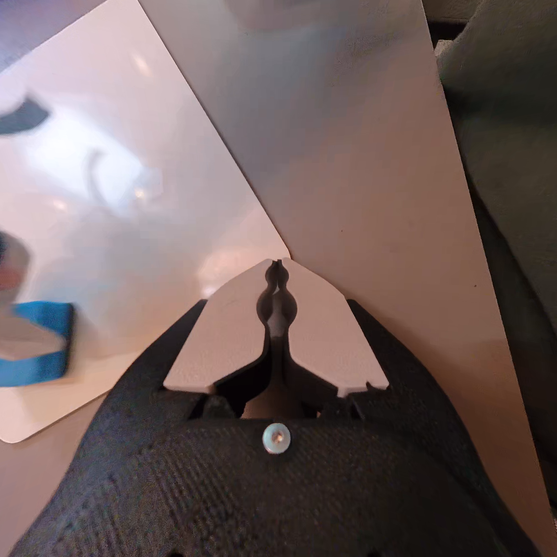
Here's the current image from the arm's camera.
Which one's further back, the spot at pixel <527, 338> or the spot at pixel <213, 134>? spot at pixel <213, 134>
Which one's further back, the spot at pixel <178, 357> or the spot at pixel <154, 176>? spot at pixel <154, 176>
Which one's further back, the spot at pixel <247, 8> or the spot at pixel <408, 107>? spot at pixel <247, 8>
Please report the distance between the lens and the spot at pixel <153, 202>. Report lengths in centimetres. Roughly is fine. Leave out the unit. 17
